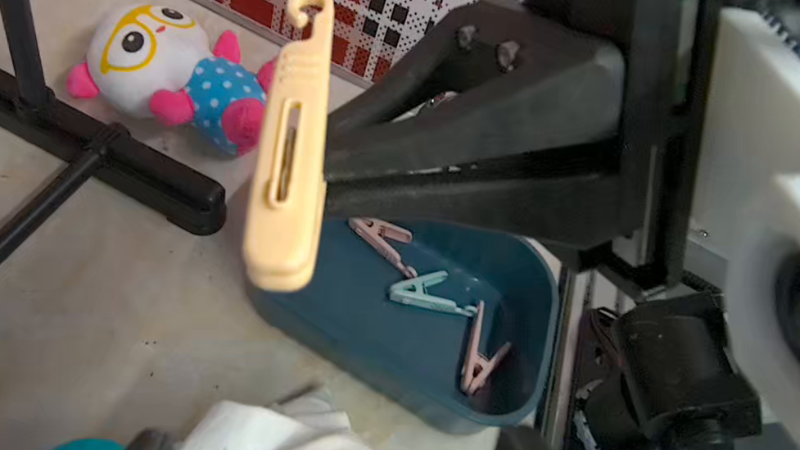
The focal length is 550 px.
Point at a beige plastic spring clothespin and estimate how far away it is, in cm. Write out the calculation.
Pixel: (287, 181)
Edges: (260, 135), (324, 143)
Span in the image = sqrt((324 - 260)**2 + (143 - 135)**2) = 64 px
Real span ~ 1.4 cm
Distance = focal length * real span / span in the image = 550 * 1.4 / 64 = 12.0 cm
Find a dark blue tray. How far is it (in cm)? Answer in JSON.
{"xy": [512, 284], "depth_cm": 48.9}
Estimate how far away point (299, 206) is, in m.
0.107
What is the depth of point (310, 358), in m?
0.435
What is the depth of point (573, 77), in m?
0.124
